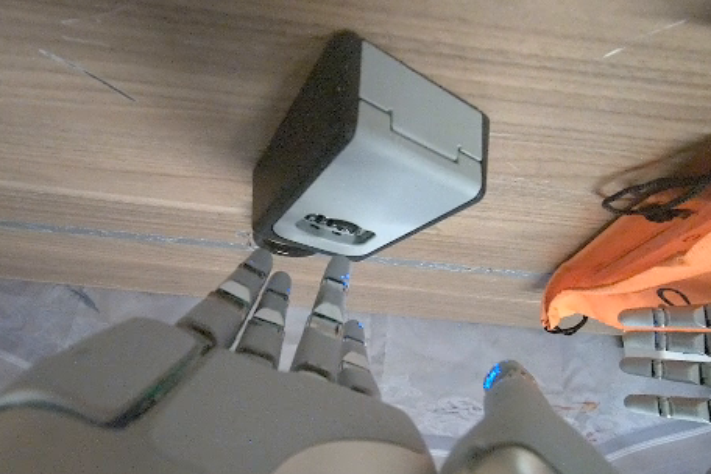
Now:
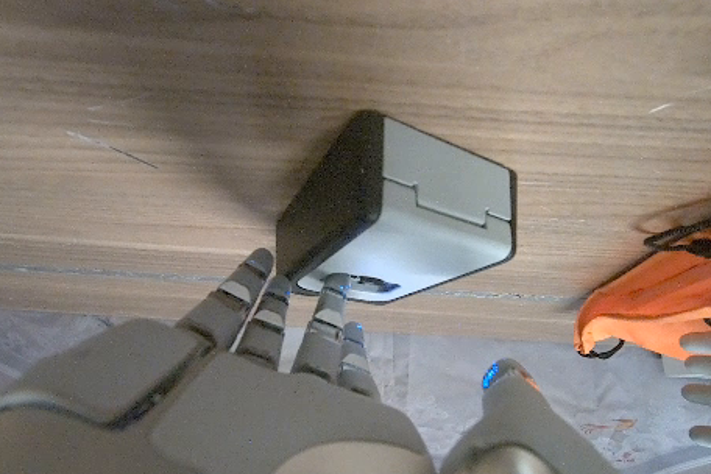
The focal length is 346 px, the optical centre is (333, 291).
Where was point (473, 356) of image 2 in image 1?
[447, 337]
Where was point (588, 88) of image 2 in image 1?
[547, 25]
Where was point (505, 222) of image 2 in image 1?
[476, 161]
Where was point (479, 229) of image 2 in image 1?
[451, 164]
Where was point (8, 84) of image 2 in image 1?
out of view
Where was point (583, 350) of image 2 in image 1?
[549, 325]
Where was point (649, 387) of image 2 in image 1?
[611, 371]
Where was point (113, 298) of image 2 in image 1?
[87, 264]
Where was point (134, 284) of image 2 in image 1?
[110, 246]
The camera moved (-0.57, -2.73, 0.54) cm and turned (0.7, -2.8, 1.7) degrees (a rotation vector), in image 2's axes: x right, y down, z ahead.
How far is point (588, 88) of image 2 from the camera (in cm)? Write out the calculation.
Match in image 1: (547, 25)
Lens distortion: small, but non-square pixels can throw off triangulation
Depth ≈ 12.3 cm
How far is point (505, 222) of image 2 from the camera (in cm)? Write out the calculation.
Match in image 1: (476, 161)
Lens distortion: small, but non-square pixels can throw off triangulation
Depth ≈ 15.0 cm
